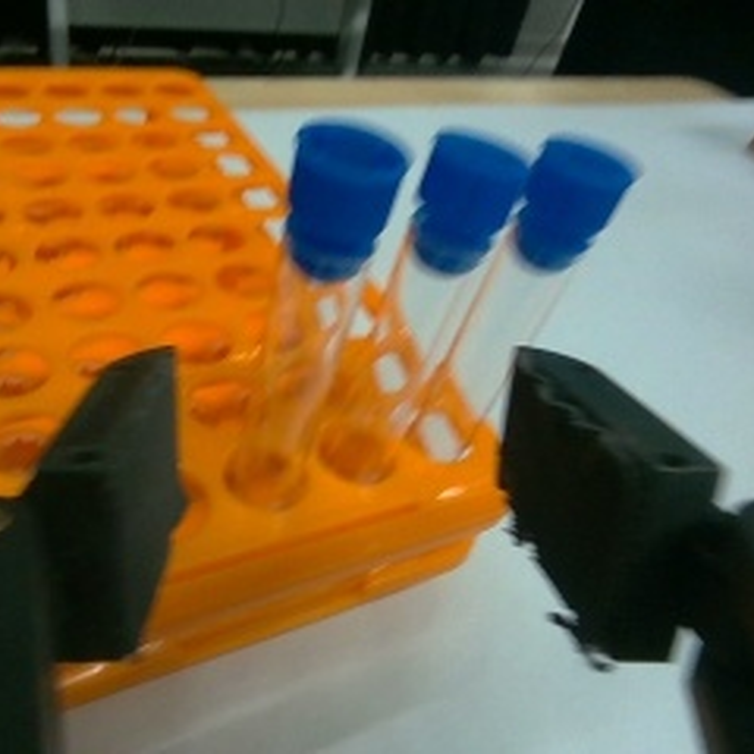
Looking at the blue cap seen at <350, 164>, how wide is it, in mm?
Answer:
14 millimetres.
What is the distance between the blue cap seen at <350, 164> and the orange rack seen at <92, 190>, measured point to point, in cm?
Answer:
14.8 centimetres.
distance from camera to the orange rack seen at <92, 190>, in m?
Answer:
0.220 metres.
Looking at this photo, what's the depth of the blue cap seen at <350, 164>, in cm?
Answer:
9.3 centimetres.
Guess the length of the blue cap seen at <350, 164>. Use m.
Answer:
0.022 metres.
